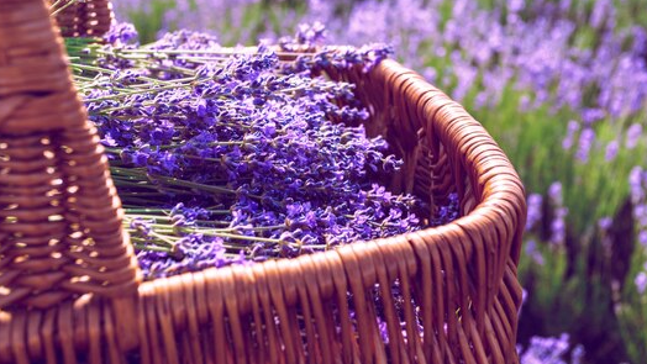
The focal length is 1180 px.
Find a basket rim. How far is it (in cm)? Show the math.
Pixel: (404, 237)
Edges: (141, 285), (508, 163)
Size in pixels = √((508 - 141)² + (285 - 163)²) = 387 px
Actual size ≈ 21.2 cm
Distance from the camera = focal length × actual size / size in pixels = 1180 × 21.2 / 387 = 64.6 cm
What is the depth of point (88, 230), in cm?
58.9
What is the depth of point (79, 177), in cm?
58.4
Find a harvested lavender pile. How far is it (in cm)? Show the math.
Pixel: (238, 151)
Edges: (83, 95), (453, 210)
Size in pixels = √((453 - 83)² + (210 - 95)²) = 387 px
Actual size ≈ 23.9 cm
Distance from the camera = focal length × actual size / size in pixels = 1180 × 23.9 / 387 = 72.9 cm
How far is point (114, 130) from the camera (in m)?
0.711
